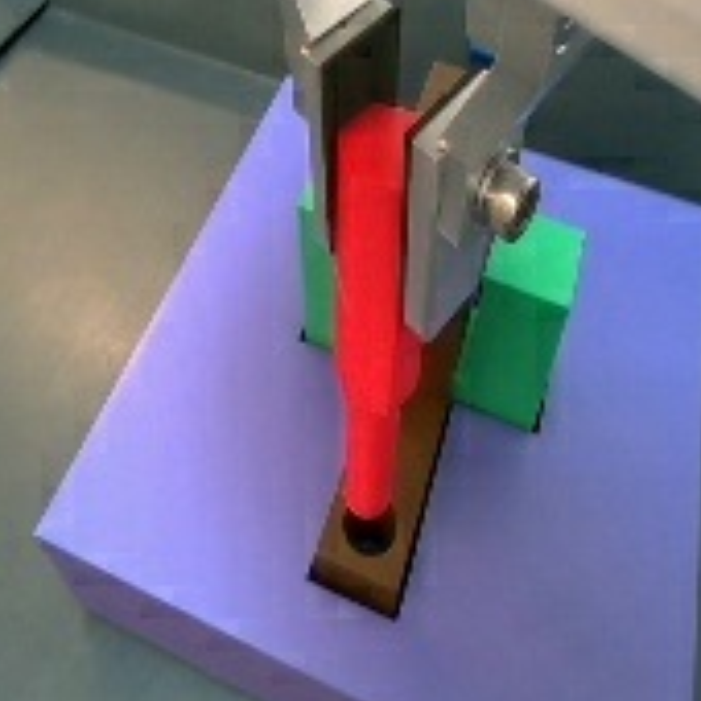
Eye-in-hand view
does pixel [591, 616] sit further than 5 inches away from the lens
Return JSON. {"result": true}
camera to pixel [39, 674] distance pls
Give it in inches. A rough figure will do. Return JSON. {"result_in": 10}
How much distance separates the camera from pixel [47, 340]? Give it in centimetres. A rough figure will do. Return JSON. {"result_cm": 34}
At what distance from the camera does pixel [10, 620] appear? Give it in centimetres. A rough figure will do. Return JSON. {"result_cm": 27}
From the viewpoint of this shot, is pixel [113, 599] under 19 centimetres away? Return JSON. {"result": false}
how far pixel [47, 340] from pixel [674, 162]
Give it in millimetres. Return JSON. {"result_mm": 366}
